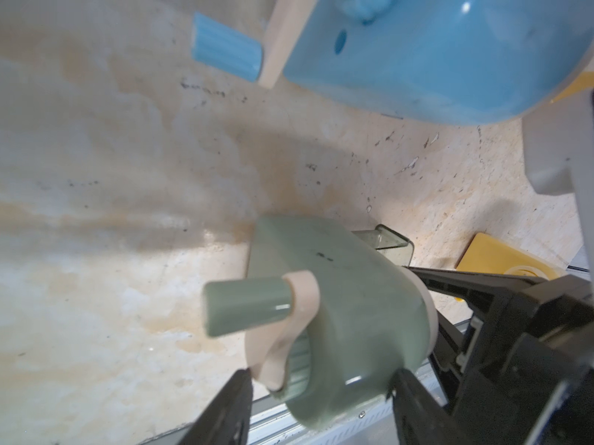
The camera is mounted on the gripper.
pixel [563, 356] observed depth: 7.0 centimeters
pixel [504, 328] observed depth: 9.6 centimeters
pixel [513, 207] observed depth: 26.7 centimeters
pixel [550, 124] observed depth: 7.8 centimeters
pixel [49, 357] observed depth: 11.5 centimeters
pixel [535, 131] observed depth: 8.2 centimeters
